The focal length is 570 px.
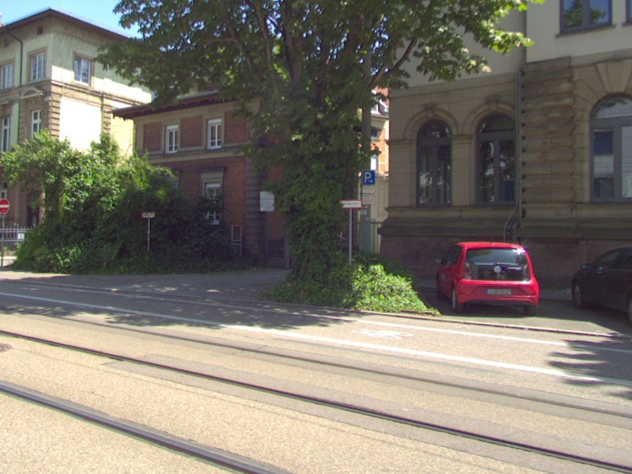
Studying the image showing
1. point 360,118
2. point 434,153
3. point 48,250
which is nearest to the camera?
point 360,118

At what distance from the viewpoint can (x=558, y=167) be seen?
17229 millimetres

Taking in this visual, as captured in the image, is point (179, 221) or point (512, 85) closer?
point (512, 85)

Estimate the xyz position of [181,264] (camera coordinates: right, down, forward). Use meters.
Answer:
(-4.88, 0.98, 20.25)

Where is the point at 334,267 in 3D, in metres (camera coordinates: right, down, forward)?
(0.41, 0.71, 14.00)

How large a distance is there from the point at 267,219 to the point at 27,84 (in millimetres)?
17272

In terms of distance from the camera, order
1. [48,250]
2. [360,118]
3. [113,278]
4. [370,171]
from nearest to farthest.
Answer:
[360,118] < [370,171] < [113,278] < [48,250]

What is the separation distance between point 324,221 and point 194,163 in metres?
12.7

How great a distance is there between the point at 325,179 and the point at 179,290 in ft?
16.3

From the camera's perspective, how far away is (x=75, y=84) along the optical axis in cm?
3060

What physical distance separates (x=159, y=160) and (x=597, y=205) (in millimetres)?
17871

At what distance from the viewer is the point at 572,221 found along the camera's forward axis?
669 inches

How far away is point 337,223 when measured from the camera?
1453 centimetres

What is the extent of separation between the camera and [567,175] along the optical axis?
674 inches

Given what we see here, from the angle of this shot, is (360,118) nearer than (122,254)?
Yes

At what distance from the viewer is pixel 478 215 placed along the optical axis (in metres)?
19.1

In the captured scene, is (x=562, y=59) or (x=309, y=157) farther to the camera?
(x=562, y=59)

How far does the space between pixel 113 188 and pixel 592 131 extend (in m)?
15.6

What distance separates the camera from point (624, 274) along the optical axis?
1179cm

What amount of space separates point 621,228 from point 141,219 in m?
14.9

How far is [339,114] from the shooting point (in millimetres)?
13583

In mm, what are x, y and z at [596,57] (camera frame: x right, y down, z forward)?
(7726, -4891, 16882)

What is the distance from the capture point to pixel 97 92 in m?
32.0
